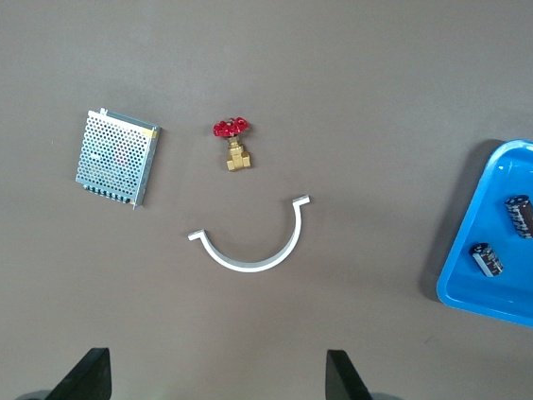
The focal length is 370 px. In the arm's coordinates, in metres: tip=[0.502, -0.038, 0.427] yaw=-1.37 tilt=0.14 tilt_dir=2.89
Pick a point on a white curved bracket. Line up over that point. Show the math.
White curved bracket: at (243, 267)
Going straight down, the gripper lands at: (251, 211)
Gap right in the picture ≈ -0.014 m
Gap up in the picture ≈ -0.088 m
Picture right, in the arm's axes = (cos(yaw), sin(yaw)) = (cos(-1.37), sin(-1.37)) = (0.199, -0.980)
Picture up, in the arm's axes = (-sin(yaw), cos(yaw)) = (0.980, 0.199)
Move = gap right × picture right + gap up × picture up = -0.014 × (0.199, -0.980) + (-0.088) × (0.980, 0.199) = (-0.089, -0.004) m
Target = tip + move = (0.502, -0.038) + (-0.089, -0.004) = (0.413, -0.042) m
Distance to move = √((-0.089)² + (-0.004)²) = 0.089 m
Lined up before the move (within 0.02 m)? 0.089 ≥ 0.02, so no
